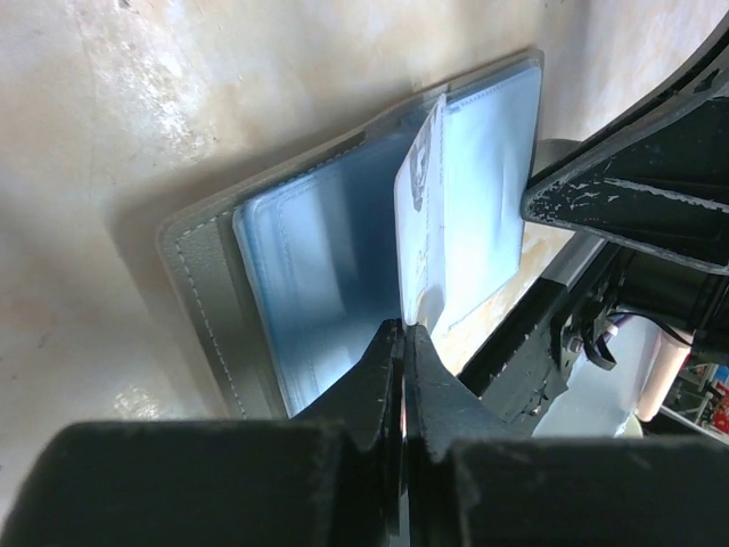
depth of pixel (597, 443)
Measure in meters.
That's 0.03 meters.
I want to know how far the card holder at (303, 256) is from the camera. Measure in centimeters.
It's about 13 centimeters away.
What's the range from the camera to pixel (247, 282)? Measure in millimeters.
Roughly 122 millimeters from the viewpoint.
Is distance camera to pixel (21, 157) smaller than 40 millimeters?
No
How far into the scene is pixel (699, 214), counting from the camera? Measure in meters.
The depth is 0.16 meters.
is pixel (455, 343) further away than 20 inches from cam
No
